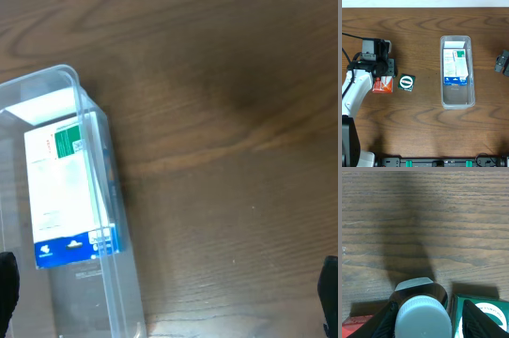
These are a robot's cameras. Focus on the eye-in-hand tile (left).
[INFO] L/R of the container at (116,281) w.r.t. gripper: left
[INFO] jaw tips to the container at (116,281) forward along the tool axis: 16.1 cm
